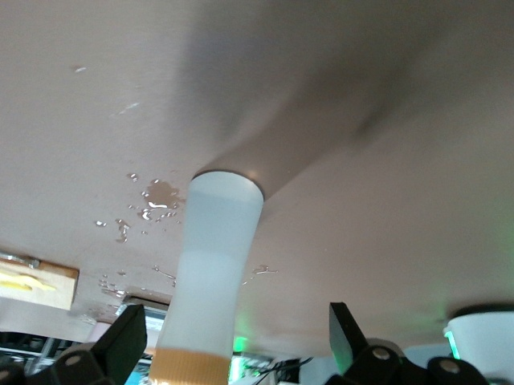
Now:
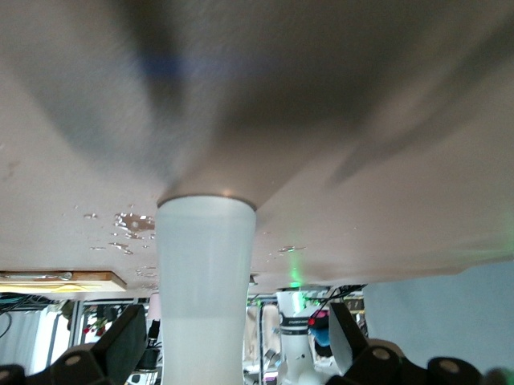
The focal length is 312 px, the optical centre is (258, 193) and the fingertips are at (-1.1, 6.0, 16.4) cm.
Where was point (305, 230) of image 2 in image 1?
[287, 242]
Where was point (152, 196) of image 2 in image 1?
[198, 163]
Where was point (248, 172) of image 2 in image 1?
[277, 157]
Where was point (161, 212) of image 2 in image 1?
[197, 180]
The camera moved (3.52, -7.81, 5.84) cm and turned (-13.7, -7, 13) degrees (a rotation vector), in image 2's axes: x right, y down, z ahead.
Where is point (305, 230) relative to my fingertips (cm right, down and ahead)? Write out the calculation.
Same point in image 1: (287, 242)
Lens distortion: small
Corrected for the turn = (287, 242) rotated by (13.7, 7, -13) degrees = (328, 155)
Disparity in y = 155 - 230 = -75 px
Pixels from centre = 155 - 193 = -38 px
Depth = (focal length * move down - pixels from centre * move ahead) / disparity = (312 * (-7.81) - (-38) * 5.84) / (-75) = (-2436.72 - (-221.92)) / (-75) = -2214.8 / (-75) = 29.5 cm
Right of the camera = (x - centre x) * depth / focal length = (305 - 258) * 29.5 / 312 = 4.4 cm
Down from the camera = (y - centre y) * depth / focal length = (230 - 193) * 29.5 / 312 = 3.5 cm
From the fingertips = (right, down, depth) - fingertips = (4.4, 3.5, 29.5) - (-1.1, 6.0, 16.4) = (5.5, -2.5, 13.1) cm
Between the fingers? no
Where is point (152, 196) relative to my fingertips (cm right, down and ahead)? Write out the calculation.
Same point in image 1: (198, 163)
Lens distortion: small
Corrected for the turn = (198, 163) rotated by (13.7, 7, -13) degrees = (221, 97)
Disparity in y = 97 - 196 = -99 px
Pixels from centre = 97 - 193 = -96 px
Depth = (focal length * move down - pixels from centre * move ahead) / disparity = (312 * (-7.81) - (-96) * 5.84) / (-99) = (-2436.72 - (-560.64)) / (-99) = -1876.08 / (-99) = 19.0 cm
Right of the camera = (x - centre x) * depth / focal length = (152 - 258) * 19.0 / 312 = -6.5 cm
Down from the camera = (y - centre y) * depth / focal length = (196 - 193) * 19.0 / 312 = 0.2 cm
From the fingertips = (right, down, depth) - fingertips = (-6.5, 0.2, 19.0) - (-1.1, 6.0, 16.4) = (-5.4, -5.8, 2.6) cm
Between the fingers? no
